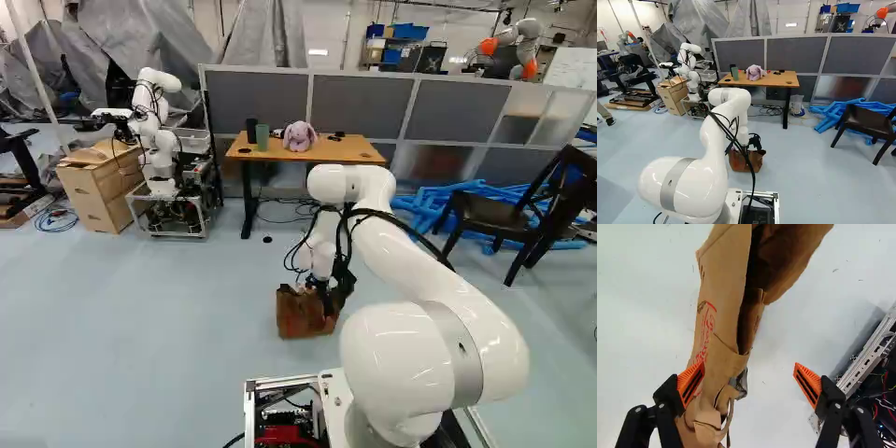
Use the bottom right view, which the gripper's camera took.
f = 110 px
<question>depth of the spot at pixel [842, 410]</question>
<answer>9.9 centimeters</answer>
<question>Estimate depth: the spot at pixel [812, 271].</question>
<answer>32.4 centimeters</answer>
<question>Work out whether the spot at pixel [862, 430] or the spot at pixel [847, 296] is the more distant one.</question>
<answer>The spot at pixel [847, 296]</answer>
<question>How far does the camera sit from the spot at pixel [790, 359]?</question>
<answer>43.1 centimeters</answer>
